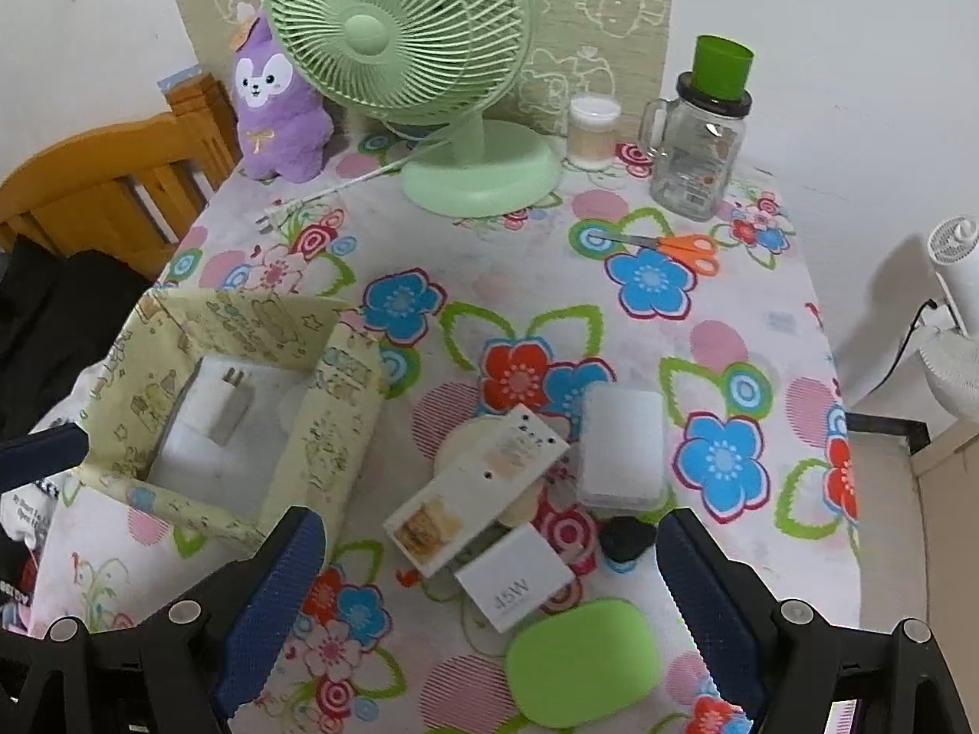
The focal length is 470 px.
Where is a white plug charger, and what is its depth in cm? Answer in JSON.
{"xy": [221, 410], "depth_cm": 31.9}
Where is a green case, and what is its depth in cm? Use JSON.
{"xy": [581, 659], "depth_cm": 24.9}
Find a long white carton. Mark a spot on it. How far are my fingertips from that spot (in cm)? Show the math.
Where the fingertips would meet: pixel (493, 517), depth ≈ 12.9 cm
Long white carton: pixel (478, 487), depth ≈ 28.4 cm
Ahead = object depth - fingertip depth = 28.4 - 12.9 = 15.5 cm
Right of the fingertips ≈ -0.8 cm
Down from the fingertips ≈ 2.5 cm
Distance = sqrt(ahead^2 + right^2 + down^2) = sqrt(15.5^2 + (-0.8)^2 + 2.5^2) = 15.7 cm
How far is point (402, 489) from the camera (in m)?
0.318
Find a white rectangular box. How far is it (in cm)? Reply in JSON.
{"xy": [622, 445], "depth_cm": 29.3}
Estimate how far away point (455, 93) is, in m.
0.304
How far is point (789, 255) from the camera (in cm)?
40.9
